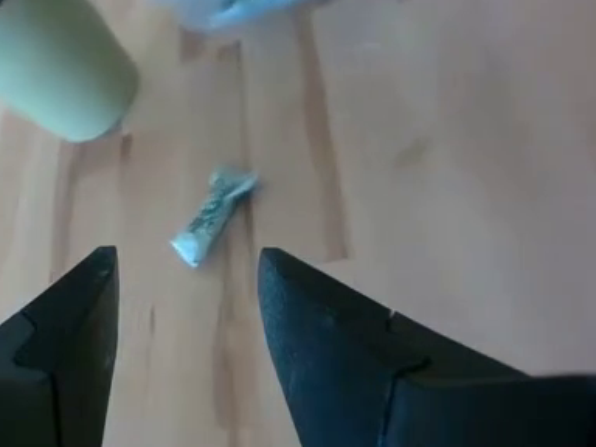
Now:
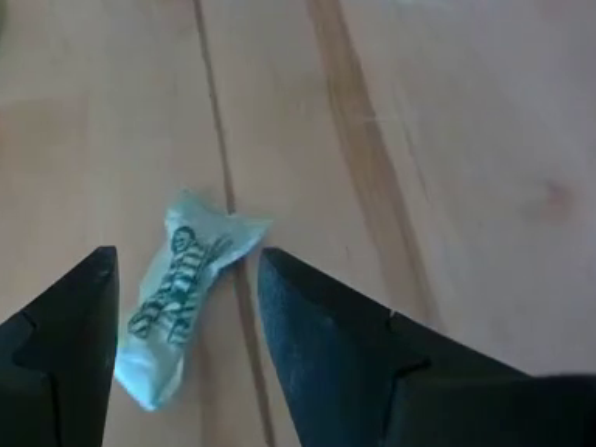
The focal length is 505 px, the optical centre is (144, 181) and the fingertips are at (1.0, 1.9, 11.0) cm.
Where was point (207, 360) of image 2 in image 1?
[227, 249]
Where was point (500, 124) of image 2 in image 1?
[394, 113]
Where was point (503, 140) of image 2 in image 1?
[395, 121]
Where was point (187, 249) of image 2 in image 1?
[218, 188]
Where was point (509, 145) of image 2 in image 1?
[398, 123]
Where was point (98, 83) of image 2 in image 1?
[185, 116]
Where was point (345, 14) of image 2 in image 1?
[320, 61]
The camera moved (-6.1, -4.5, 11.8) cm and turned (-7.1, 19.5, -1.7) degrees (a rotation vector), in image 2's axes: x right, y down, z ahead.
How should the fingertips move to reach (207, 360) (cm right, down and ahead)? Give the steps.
In image 1: (227, 249)
Lens distortion: small
Corrected for the turn = (227, 249) rotated by (7.1, -19.5, 1.7) degrees = (52, 185)
Parallax in y = 185 - 360 = -175 px
Pixels from centre = 185 - 181 = 4 px
Depth = (focal length × move down - pixels from centre × move ahead) / parallax = (505 × (-4.5) - 4 × 11.8) / (-175) = (-2272.5 - 47.2) / (-175) = -2319.7 / (-175) = 13.3 cm
Right of the camera = (x - centre x) × depth / focal length = (207 - 144) × 13.3 / 505 = 1.7 cm
Down from the camera = (y - centre y) × depth / focal length = (360 - 181) × 13.3 / 505 = 4.7 cm
Offset = (right, down, depth) - fingertips = (1.7, 4.7, 13.3) - (1.0, 1.9, 11.0) = (0.7, 2.8, 2.3) cm
Between the fingers? no
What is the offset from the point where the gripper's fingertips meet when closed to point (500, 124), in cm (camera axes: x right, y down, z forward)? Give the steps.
In image 1: (394, 113)
Lens distortion: small
Corrected for the turn = (394, 113) rotated by (7.1, -19.5, 1.7) degrees = (210, 62)
Parallax in x = 210 - 500 = -290 px
Pixels from centre = 210 - 144 = 66 px
Depth = (focal length × move right - pixels from centre × move ahead) / parallax = (505 × (-6.1) - 66 × 11.8) / (-290) = (-3080.5 - 778.8) / (-290) = -3859.3 / (-290) = 13.3 cm
Right of the camera = (x - centre x) × depth / focal length = (500 - 144) × 13.3 / 505 = 9.4 cm
Down from the camera = (y - centre y) × depth / focal length = (124 - 181) × 13.3 / 505 = -1.5 cm
Offset = (right, down, depth) - fingertips = (9.4, -1.5, 13.3) - (1.0, 1.9, 11.0) = (8.4, -3.4, 2.3) cm
Between the fingers? no
